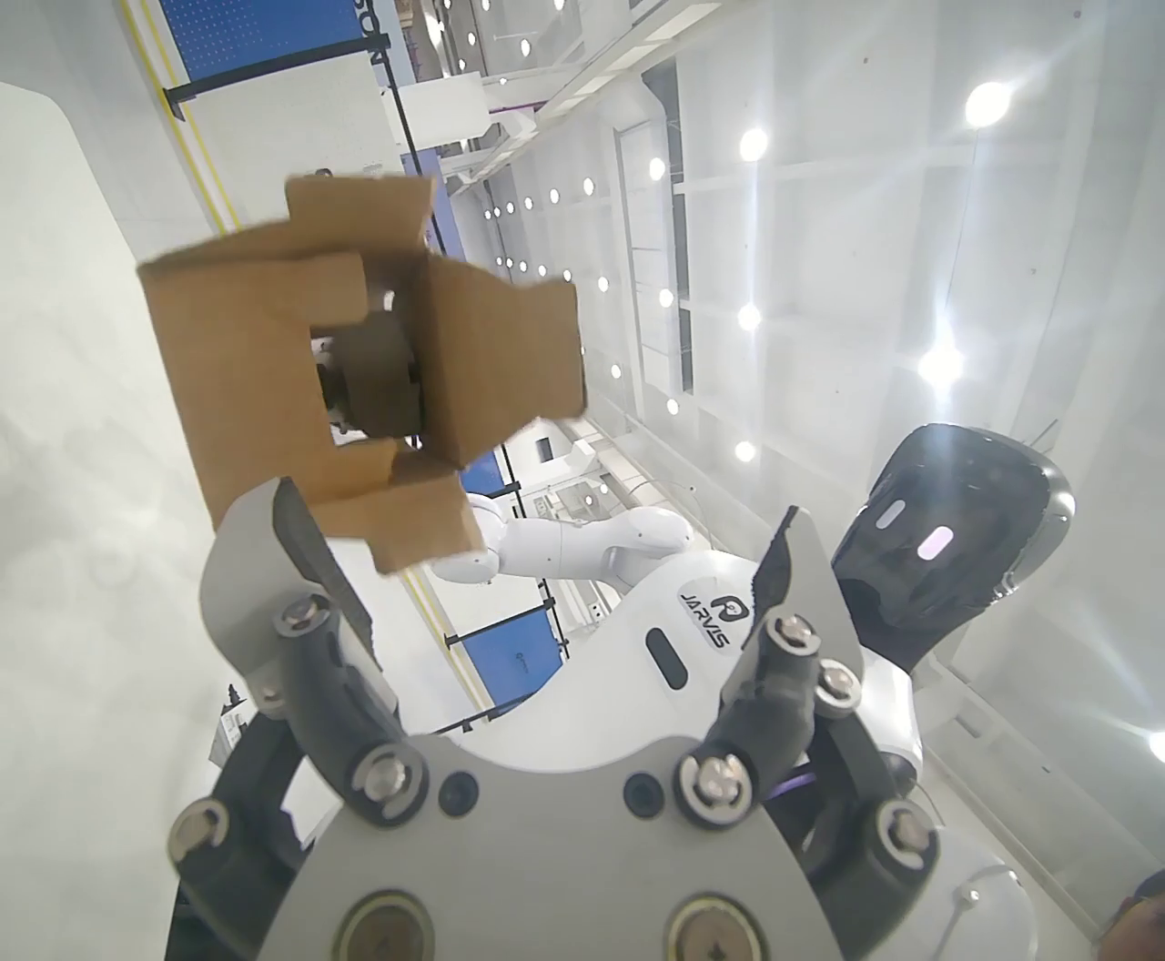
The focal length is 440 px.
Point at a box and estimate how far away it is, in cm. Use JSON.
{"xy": [237, 305], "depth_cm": 11.8}
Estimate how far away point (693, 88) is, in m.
4.15
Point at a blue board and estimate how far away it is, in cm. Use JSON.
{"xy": [232, 41], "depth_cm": 189.3}
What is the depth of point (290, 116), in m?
2.11
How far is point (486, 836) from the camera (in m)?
0.05
